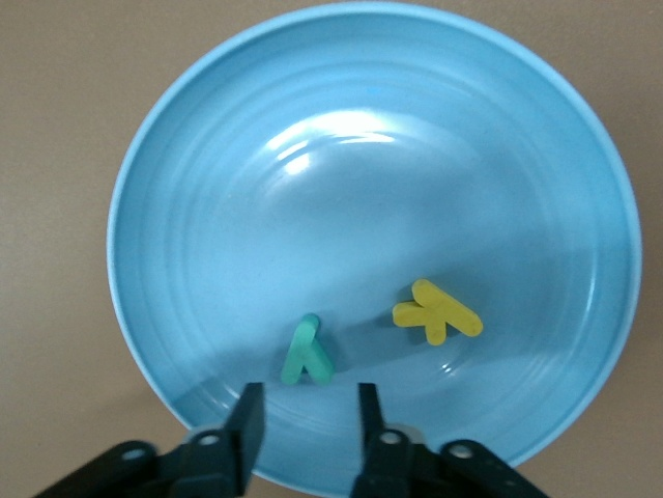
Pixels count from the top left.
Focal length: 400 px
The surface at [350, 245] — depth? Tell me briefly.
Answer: Roughly 0.161 m.
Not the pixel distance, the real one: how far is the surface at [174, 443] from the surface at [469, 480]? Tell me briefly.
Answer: Around 0.166 m.
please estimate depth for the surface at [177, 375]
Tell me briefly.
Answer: Estimated at 0.172 m.
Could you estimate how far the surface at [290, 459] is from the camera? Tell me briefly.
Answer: Looks like 0.183 m.
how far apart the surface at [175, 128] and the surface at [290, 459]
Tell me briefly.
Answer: approx 0.149 m
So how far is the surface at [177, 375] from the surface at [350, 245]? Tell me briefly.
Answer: Estimated: 0.093 m.
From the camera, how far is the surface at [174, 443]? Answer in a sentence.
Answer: The surface at [174, 443] sits about 0.207 m away.
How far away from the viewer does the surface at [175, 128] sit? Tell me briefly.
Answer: Depth: 0.144 m.
